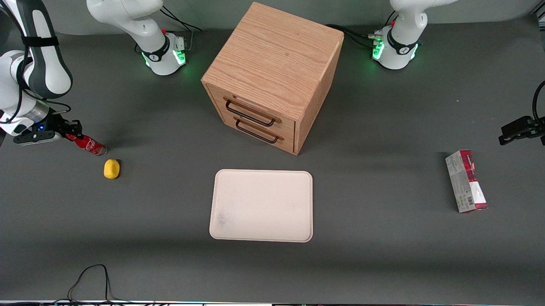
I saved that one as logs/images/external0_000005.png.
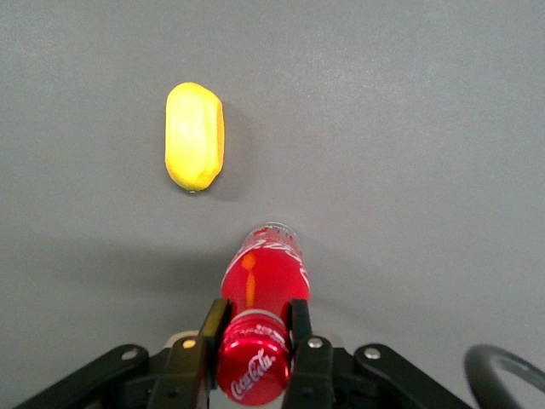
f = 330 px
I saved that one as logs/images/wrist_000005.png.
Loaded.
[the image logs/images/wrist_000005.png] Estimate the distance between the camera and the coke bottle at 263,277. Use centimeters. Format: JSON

{"answer_cm": 15.3}

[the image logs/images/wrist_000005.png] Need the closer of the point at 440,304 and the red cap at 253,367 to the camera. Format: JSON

{"answer": "red cap at 253,367"}

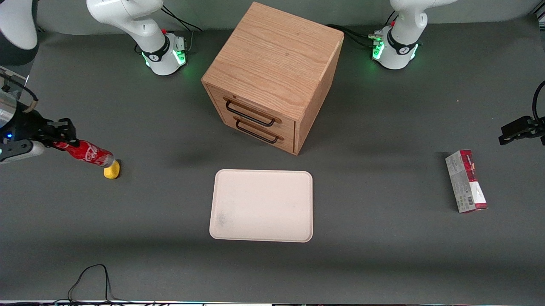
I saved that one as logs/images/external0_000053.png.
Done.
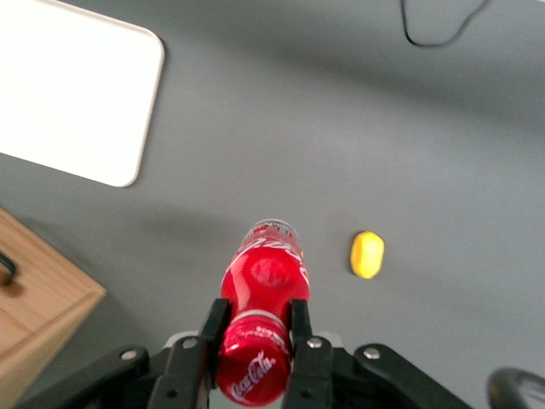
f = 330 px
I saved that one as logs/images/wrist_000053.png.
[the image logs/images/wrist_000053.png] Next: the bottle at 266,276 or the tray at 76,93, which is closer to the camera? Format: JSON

{"answer": "bottle"}

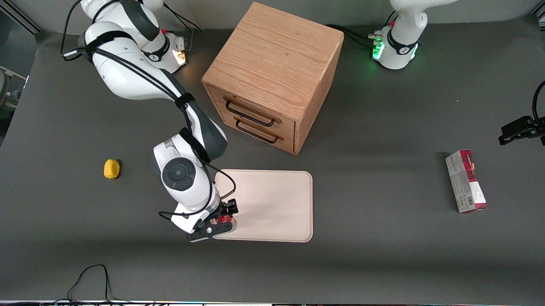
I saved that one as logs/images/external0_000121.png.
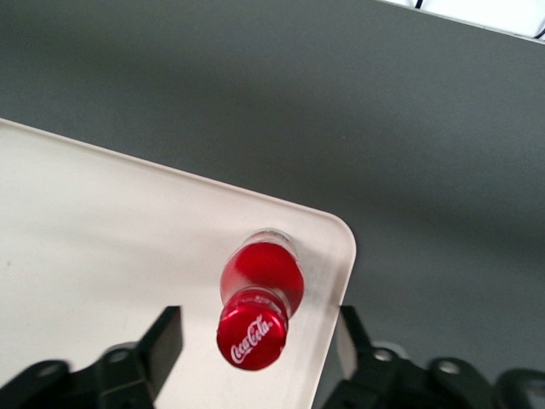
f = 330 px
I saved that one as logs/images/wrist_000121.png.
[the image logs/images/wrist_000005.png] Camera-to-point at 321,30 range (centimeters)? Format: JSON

{"answer_cm": 27.4}

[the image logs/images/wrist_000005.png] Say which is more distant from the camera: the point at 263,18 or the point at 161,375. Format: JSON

{"answer": "point at 263,18"}

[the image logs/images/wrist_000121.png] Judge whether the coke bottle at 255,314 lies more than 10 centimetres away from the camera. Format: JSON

{"answer": true}

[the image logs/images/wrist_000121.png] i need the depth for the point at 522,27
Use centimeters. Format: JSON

{"answer_cm": 30.9}

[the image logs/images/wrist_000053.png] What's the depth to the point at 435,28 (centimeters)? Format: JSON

{"answer_cm": 52.2}

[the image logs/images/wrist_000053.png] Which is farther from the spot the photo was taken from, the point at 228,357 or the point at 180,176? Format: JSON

{"answer": "point at 180,176"}

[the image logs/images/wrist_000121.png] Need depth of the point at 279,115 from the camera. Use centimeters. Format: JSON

{"answer_cm": 29.6}

